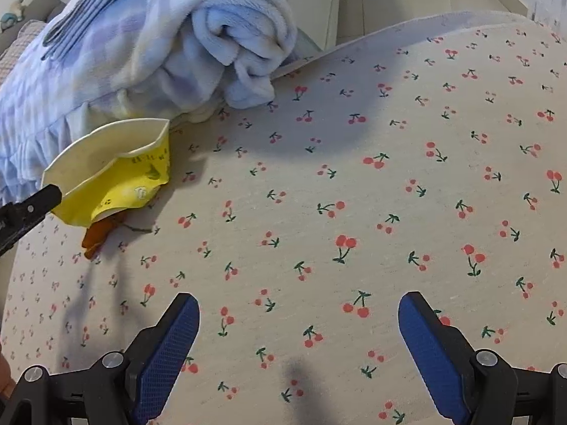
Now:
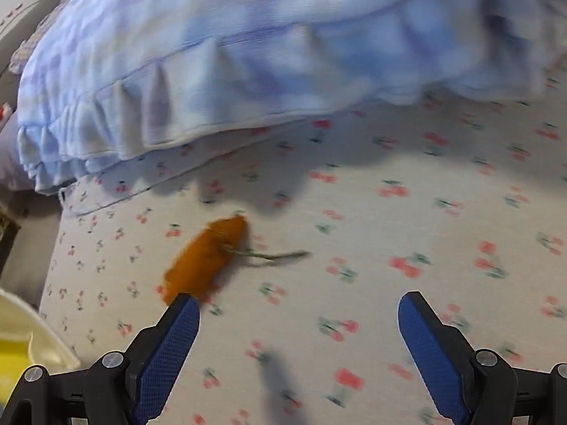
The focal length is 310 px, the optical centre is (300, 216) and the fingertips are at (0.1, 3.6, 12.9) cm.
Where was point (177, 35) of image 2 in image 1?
[71, 100]
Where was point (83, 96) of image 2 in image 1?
[29, 137]
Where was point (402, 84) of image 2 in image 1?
[187, 110]
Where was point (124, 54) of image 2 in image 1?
[48, 111]
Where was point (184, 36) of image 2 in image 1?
[73, 101]
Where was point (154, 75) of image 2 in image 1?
[63, 124]
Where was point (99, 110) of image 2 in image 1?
[38, 146]
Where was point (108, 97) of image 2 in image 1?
[42, 138]
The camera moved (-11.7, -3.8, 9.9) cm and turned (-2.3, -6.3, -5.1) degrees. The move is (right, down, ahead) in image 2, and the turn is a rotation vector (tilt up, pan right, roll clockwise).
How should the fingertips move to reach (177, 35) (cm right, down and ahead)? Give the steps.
Same point in image 1: (71, 100)
Lens distortion: too large to triangulate
Depth ≈ 14.3 cm
Right of the camera ≈ -7.0 cm
Down from the camera ≈ -10.2 cm
From the fingertips = (right, down, depth) - fingertips = (-7.0, -10.2, 14.3) - (0.1, 3.6, 12.9) = (-7.1, -13.8, 1.4) cm
Would the fingertips close on that exact spot? no
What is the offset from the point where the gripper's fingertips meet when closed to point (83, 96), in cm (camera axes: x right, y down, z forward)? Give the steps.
Same point in image 1: (29, 137)
Lens distortion: too large to triangulate
Depth ≈ 20.3 cm
Right of the camera ≈ -18.7 cm
Down from the camera ≈ -10.3 cm
From the fingertips = (right, down, depth) - fingertips = (-18.7, -10.3, 20.3) - (0.1, 3.6, 12.9) = (-18.8, -13.9, 7.4) cm
Would the fingertips close on that exact spot? no
